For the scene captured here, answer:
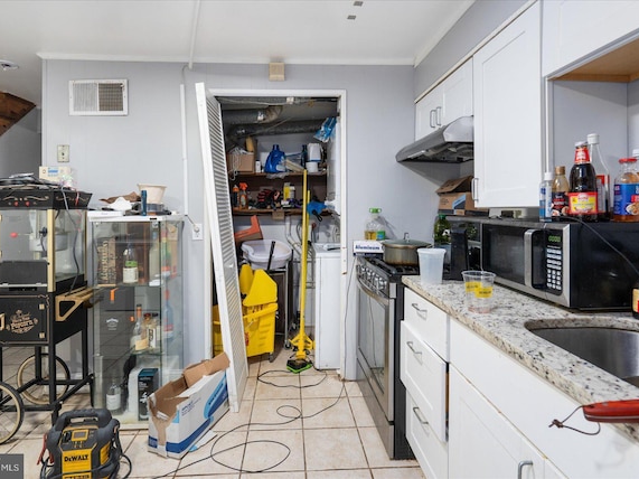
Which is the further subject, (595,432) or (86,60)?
(86,60)

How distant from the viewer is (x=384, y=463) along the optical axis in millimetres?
1947

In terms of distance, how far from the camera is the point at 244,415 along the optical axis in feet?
7.78

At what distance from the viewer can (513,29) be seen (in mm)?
1644

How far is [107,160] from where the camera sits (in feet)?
8.88

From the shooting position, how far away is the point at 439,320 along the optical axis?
4.99 ft

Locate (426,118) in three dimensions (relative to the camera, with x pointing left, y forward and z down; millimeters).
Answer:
(-742, 2671, -844)

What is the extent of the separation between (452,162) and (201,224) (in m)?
1.94

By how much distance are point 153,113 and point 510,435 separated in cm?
282

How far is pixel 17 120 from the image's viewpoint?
354 cm

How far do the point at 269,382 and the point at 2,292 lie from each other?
1788 millimetres

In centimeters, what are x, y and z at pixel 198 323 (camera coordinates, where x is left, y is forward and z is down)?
(91, 281, 63)

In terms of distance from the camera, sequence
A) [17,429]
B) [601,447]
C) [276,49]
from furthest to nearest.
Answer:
1. [276,49]
2. [17,429]
3. [601,447]

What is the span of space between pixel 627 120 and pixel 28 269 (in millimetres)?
2936

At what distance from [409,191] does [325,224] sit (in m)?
1.35

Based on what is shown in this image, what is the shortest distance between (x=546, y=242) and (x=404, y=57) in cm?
202

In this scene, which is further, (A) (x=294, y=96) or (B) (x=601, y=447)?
(A) (x=294, y=96)

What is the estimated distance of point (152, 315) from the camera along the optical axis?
7.81 feet

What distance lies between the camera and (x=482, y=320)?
47.8 inches

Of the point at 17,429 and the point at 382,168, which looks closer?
the point at 17,429

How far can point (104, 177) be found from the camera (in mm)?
2711

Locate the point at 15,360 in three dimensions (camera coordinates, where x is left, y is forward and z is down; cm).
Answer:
(265, 320, 106)

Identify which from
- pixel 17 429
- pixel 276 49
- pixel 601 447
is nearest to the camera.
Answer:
pixel 601 447
